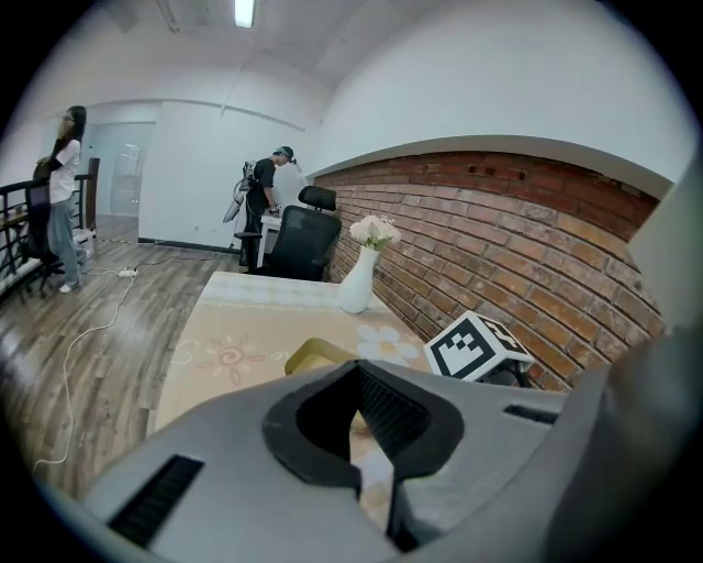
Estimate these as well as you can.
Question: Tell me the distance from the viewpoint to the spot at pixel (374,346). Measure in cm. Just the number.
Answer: 39.6

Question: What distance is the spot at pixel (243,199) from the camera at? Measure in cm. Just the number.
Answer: 175.9

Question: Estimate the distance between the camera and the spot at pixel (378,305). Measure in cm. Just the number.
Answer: 62.2

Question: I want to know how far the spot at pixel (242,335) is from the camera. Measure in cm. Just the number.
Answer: 29.0

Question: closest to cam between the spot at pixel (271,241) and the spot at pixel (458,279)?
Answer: spot at pixel (458,279)

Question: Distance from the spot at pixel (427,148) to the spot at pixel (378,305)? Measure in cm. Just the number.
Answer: 72.5

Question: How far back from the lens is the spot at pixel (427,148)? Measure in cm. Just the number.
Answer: 59.2

